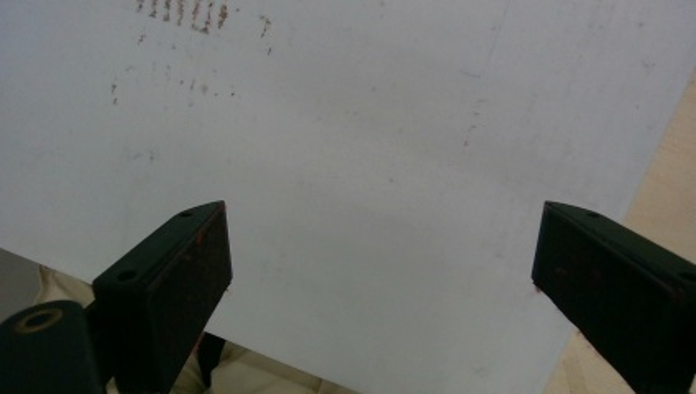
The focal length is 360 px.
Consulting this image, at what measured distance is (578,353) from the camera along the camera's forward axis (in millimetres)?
277

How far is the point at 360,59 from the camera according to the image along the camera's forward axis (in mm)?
262

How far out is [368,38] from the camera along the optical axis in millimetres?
259

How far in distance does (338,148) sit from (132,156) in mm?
174

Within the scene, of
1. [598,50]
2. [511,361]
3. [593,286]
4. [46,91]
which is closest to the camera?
[593,286]

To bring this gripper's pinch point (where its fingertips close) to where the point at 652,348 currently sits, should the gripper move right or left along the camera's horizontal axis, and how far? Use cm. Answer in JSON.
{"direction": "right", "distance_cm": 4.6}

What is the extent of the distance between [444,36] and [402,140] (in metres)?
0.078

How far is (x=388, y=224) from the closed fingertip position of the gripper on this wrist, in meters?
0.163

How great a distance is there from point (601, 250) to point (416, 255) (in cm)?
20.3

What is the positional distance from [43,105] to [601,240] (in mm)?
395

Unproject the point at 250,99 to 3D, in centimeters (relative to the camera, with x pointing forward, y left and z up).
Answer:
(27.6, 7.5, 7.5)

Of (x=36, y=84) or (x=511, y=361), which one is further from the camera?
(x=36, y=84)

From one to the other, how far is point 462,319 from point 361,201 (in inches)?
4.72

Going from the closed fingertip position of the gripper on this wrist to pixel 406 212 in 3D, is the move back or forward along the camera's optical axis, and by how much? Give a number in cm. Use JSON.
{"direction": "forward", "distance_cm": 15.8}

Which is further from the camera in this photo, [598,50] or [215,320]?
[215,320]

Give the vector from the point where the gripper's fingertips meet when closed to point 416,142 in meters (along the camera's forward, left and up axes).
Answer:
(0.151, -0.042, 0.047)

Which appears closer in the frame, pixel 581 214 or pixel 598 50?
pixel 581 214

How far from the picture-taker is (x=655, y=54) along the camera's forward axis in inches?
9.37

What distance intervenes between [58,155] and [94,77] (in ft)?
0.247

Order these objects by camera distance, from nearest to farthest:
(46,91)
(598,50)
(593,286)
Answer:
(593,286) < (598,50) < (46,91)

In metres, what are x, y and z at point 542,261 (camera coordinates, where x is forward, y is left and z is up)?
(0.094, -0.052, -0.017)

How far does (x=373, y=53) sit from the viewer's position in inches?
10.23

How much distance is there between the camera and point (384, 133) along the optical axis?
26.6 cm

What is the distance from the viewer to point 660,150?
26.3cm

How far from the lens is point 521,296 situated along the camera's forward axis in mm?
267

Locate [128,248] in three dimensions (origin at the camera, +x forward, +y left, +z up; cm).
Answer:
(30.5, 18.8, -4.5)

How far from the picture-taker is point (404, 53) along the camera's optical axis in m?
0.257
